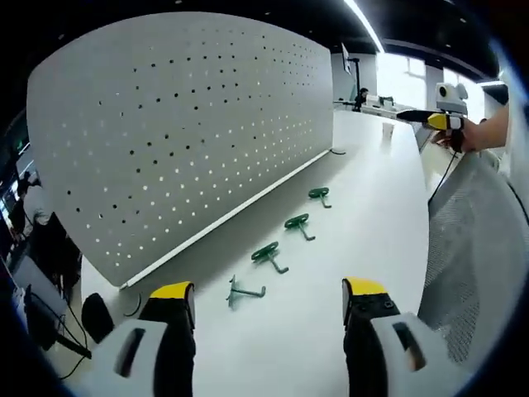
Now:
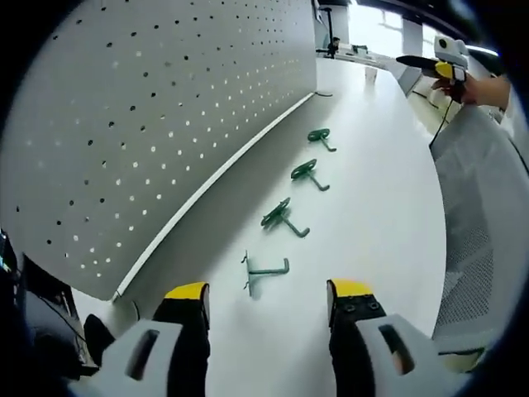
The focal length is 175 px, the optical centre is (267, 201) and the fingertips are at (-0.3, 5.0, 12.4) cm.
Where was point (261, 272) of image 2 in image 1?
[241, 291]
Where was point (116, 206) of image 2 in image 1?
[147, 219]
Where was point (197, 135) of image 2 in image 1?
[216, 182]
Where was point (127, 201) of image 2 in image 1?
[156, 218]
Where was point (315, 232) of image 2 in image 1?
[294, 271]
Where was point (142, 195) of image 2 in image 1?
[168, 217]
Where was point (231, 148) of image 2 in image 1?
[242, 197]
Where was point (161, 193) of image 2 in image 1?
[182, 219]
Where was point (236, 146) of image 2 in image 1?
[247, 196]
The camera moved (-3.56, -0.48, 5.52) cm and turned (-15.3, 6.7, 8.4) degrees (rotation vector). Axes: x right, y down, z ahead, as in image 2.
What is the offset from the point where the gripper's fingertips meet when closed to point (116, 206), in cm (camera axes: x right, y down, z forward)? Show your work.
Match in image 1: (147, 219)
Lens distortion: too large to triangulate
Estimated depth ≈ 13.1 cm
Right of the camera ≈ -15.5 cm
Down from the camera ≈ 0.5 cm
From the fingertips = (right, down, depth) - fingertips = (-15.5, 0.5, 13.1) - (-0.3, 5.0, 12.4) = (-15.2, -4.5, 0.7) cm
Between the fingers? no
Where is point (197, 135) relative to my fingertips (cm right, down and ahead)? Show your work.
Match in image 1: (216, 182)
Lens distortion: too large to triangulate
Estimated depth ≈ 19.6 cm
Right of the camera ≈ -8.8 cm
Down from the camera ≈ -8.4 cm
From the fingertips = (right, down, depth) - fingertips = (-8.8, -8.4, 19.6) - (-0.3, 5.0, 12.4) = (-8.5, -13.4, 7.2) cm
Between the fingers? no
